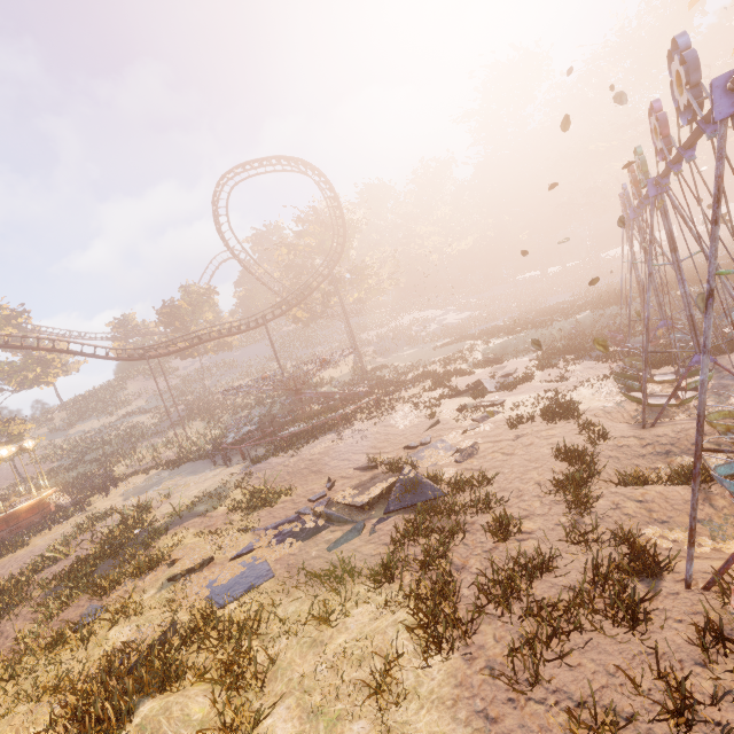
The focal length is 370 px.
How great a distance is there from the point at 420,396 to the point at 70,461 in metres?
40.4

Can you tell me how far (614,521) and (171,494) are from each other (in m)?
19.4

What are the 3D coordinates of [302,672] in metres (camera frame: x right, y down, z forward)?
(-1.05, 4.96, 5.95)

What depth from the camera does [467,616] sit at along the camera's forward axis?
18.4ft

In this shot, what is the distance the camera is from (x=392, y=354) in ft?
160

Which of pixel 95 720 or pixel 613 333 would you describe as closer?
pixel 95 720

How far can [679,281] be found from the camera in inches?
354

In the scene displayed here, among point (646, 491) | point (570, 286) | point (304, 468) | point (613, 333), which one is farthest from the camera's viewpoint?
point (570, 286)

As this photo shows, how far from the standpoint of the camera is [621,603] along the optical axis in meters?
4.98

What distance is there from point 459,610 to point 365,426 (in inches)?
518

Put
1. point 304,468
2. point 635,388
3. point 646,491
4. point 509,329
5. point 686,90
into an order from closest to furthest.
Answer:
1. point 686,90
2. point 646,491
3. point 635,388
4. point 304,468
5. point 509,329

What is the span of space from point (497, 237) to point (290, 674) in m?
80.1

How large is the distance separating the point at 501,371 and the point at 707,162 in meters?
79.9

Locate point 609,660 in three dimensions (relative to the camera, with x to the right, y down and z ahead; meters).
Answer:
(3.05, 3.69, 4.62)

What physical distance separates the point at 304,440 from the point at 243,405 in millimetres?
24897

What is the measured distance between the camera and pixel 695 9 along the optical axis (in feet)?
167

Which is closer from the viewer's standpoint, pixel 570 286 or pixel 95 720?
pixel 95 720

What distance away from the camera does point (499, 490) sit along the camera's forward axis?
9414mm

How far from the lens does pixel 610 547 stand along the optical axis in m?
6.51

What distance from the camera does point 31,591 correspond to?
40.4ft

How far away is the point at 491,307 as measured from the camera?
188 feet

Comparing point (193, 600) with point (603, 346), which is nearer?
point (603, 346)

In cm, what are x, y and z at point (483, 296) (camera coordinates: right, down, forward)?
(2095, -1270, 6606)
